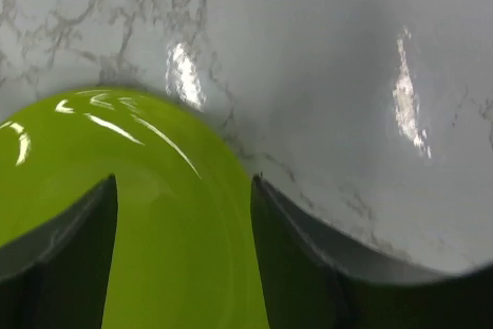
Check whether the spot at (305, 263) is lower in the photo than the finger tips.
Yes.
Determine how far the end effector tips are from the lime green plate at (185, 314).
Around 7.2 centimeters.
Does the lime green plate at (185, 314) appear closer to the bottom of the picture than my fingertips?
Yes.
